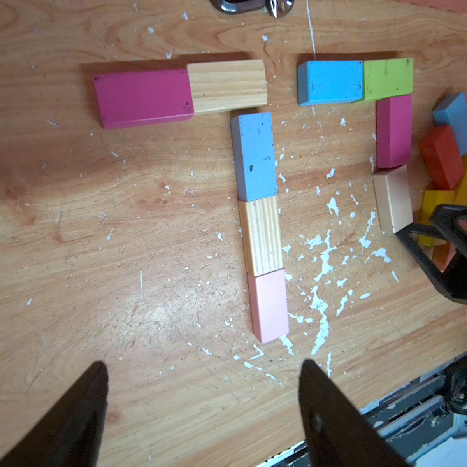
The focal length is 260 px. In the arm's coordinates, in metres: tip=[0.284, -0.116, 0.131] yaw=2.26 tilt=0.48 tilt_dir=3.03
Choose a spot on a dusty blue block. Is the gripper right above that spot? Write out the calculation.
Dusty blue block: at (255, 169)
Where the gripper would land: (150, 275)
Error right in the image ≈ 0.079 m
Error up in the image ≈ 0.074 m
Image right, in the arm's axes = (cos(yaw), sin(yaw)) = (cos(2.26), sin(2.26)) = (-0.636, 0.772)
Image up, in the arm's axes = (-sin(yaw), cos(yaw)) = (-0.772, -0.636)
Move = error right × image right + error up × image up = 0.079 × (-0.636, 0.772) + 0.074 × (-0.772, -0.636) = (-0.107, 0.014) m
Goal = tip + move = (0.284, -0.116) + (-0.107, 0.014) = (0.177, -0.102) m
Distance to move = √((-0.107)² + 0.014²) = 0.108 m
Lined up (within 0.02 m)? 0.108 ≥ 0.02, so no
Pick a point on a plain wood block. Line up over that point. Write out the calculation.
Plain wood block: at (229, 85)
Where the gripper would land: (150, 275)
Error right in the image ≈ 0.056 m
Error up in the image ≈ 0.129 m
Image right, in the arm's axes = (cos(yaw), sin(yaw)) = (cos(2.26), sin(2.26)) = (-0.636, 0.772)
Image up, in the arm's axes = (-sin(yaw), cos(yaw)) = (-0.772, -0.636)
Move = error right × image right + error up × image up = 0.056 × (-0.636, 0.772) + 0.129 × (-0.772, -0.636) = (-0.135, -0.039) m
Goal = tip + move = (0.284, -0.116) + (-0.135, -0.039) = (0.149, -0.155) m
Distance to move = √((-0.135)² + (-0.039)²) = 0.141 m
Lined up before moving (within 0.02 m)? 0.141 ≥ 0.02, so no
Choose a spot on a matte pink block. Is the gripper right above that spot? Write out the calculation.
Matte pink block: at (141, 98)
Where the gripper would land: (150, 275)
Error right in the image ≈ -0.005 m
Error up in the image ≈ 0.115 m
Image right, in the arm's axes = (cos(yaw), sin(yaw)) = (cos(2.26), sin(2.26)) = (-0.636, 0.772)
Image up, in the arm's axes = (-sin(yaw), cos(yaw)) = (-0.772, -0.636)
Move = error right × image right + error up × image up = -0.005 × (-0.636, 0.772) + 0.115 × (-0.772, -0.636) = (-0.086, -0.077) m
Goal = tip + move = (0.284, -0.116) + (-0.086, -0.077) = (0.198, -0.193) m
Distance to move = √((-0.086)² + (-0.077)²) = 0.115 m
Lined up (within 0.02 m)? 0.115 ≥ 0.02, so no
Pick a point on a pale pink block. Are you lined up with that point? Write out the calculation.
Pale pink block: at (267, 290)
Where the gripper would land: (150, 275)
Error right in the image ≈ 0.097 m
Error up in the image ≈ -0.020 m
Image right, in the arm's axes = (cos(yaw), sin(yaw)) = (cos(2.26), sin(2.26)) = (-0.636, 0.772)
Image up, in the arm's axes = (-sin(yaw), cos(yaw)) = (-0.772, -0.636)
Move = error right × image right + error up × image up = 0.097 × (-0.636, 0.772) + (-0.020) × (-0.772, -0.636) = (-0.046, 0.088) m
Goal = tip + move = (0.284, -0.116) + (-0.046, 0.088) = (0.238, -0.028) m
Distance to move = √((-0.046)² + 0.088²) = 0.099 m
Lined up (within 0.02 m)? 0.099 ≥ 0.02, so no
